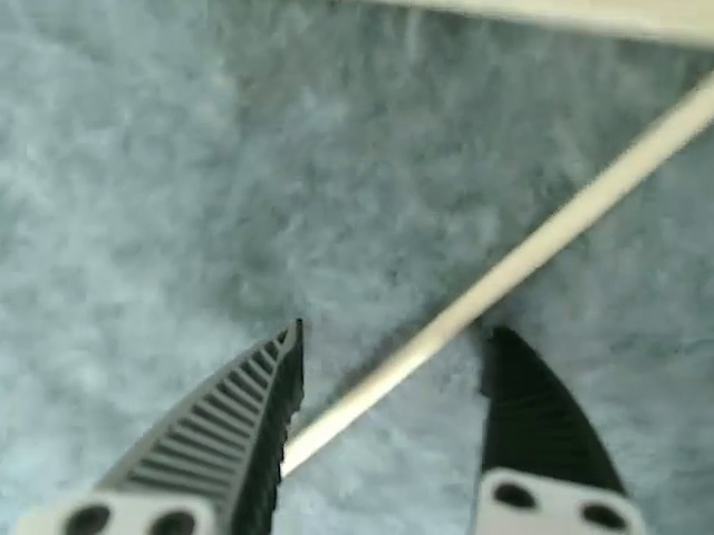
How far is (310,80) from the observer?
0.389ft

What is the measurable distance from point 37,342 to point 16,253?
0.028m

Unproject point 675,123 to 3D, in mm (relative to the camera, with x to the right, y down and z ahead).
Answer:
(72, -33, 114)

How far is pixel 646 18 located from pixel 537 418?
87 millimetres

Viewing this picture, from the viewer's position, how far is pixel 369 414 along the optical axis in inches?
6.07

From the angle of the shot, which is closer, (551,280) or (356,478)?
(551,280)

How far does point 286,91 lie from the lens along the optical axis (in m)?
0.120

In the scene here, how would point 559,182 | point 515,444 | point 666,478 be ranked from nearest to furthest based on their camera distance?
point 515,444 → point 559,182 → point 666,478

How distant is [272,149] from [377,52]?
1.34 inches

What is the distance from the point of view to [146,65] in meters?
0.120

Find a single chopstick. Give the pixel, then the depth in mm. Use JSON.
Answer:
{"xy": [536, 251], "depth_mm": 129}

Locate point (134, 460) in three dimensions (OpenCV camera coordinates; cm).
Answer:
(-3.7, 3.2, 8.4)

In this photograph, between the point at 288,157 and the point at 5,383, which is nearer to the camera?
the point at 288,157

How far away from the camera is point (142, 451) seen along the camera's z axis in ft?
0.283

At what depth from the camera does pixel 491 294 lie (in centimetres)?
13.5

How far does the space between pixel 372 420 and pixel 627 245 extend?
87 mm

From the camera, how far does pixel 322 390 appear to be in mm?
153

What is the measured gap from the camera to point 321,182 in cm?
12.8
